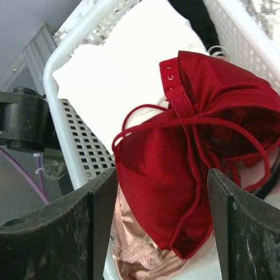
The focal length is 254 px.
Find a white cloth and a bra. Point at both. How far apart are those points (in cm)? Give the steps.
White cloth: pixel (116, 76), depth ≈ 31.2 cm
Bra: pixel (198, 158), depth ≈ 21.4 cm
Difference across the image ≈ 13.1 cm
Depth difference = 31.2 - 21.4 = 9.8 cm
Total distance = sqrt(difference across the image^2 + depth difference^2) = sqrt(13.1^2 + 9.8^2) = 16.4 cm
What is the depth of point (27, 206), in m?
0.507
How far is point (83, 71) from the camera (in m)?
0.339
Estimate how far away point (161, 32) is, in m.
0.289
